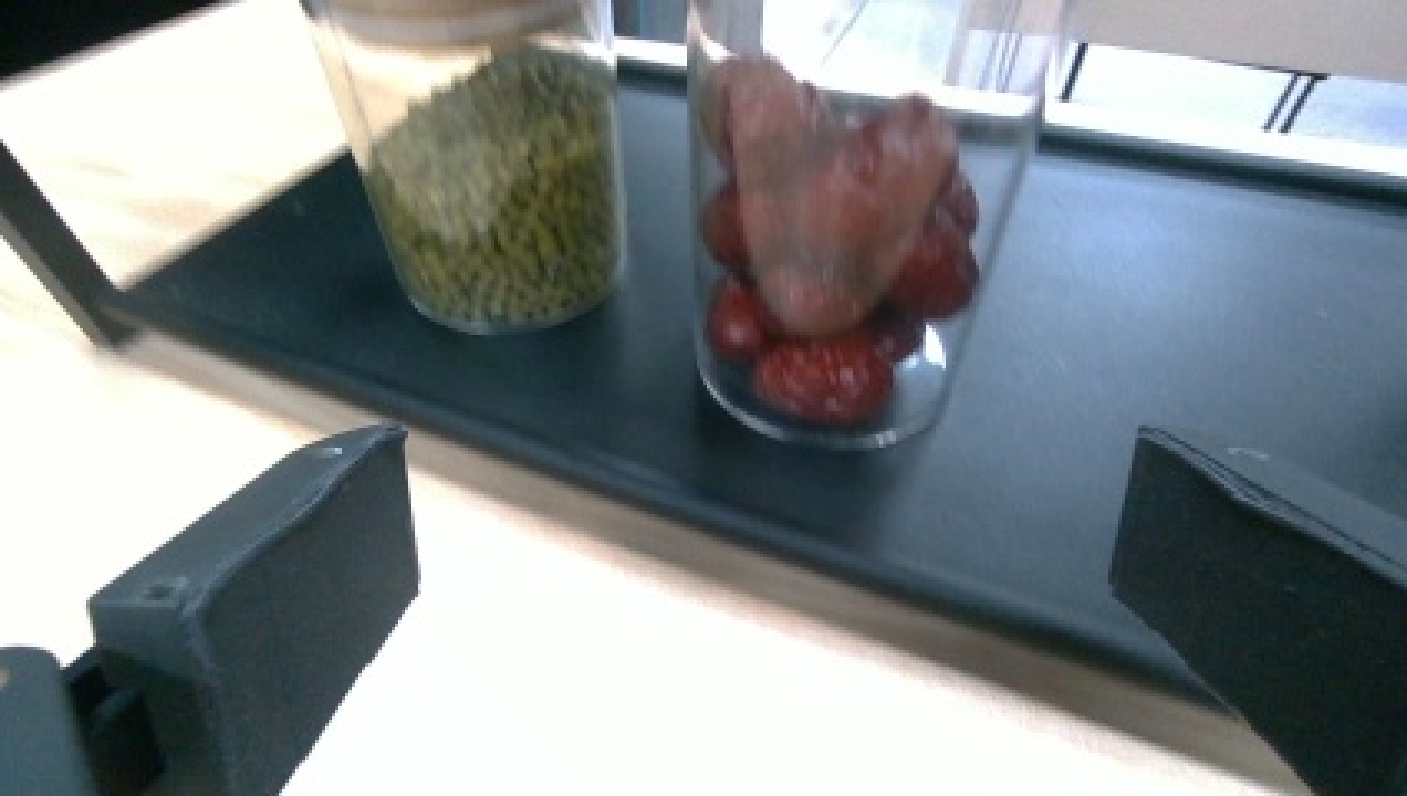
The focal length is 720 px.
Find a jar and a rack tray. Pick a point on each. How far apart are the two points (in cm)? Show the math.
Jar: pixel (867, 104), depth ≈ 10.9 cm
Rack tray: pixel (1199, 280), depth ≈ 19.8 cm
Difference in the image plane ≈ 11.3 cm
Depth difference = 19.8 - 10.9 = 8.9 cm
Straight-line distance = √(difference in the image plane² + depth difference²) = √(11.3² + 8.9²) = 14.4 cm
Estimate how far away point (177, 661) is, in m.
0.054
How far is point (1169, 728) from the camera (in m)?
0.124
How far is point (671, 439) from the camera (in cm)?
16.0
